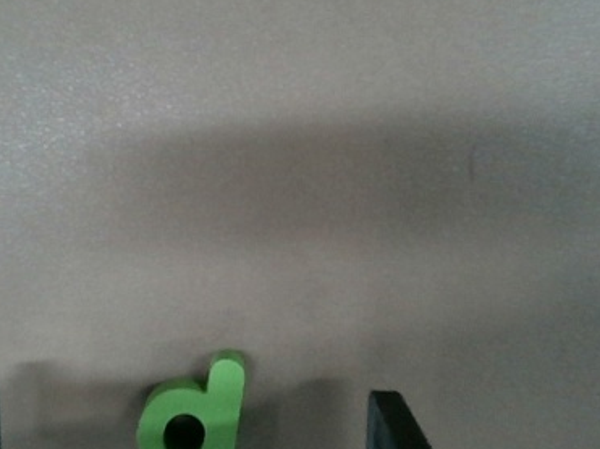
> In this image, how far are the gripper's fingertips from the small green letter at (x=188, y=422), in metres?
0.004 meters
